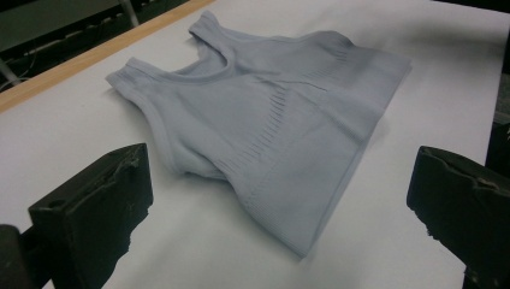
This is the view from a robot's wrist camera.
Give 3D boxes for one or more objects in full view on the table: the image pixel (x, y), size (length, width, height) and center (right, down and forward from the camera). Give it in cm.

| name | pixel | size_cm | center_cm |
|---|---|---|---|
| gray tank top | [288, 122] | [30.3, 29.6, 4.1] | [-0.6, -7.9, 31.6] |

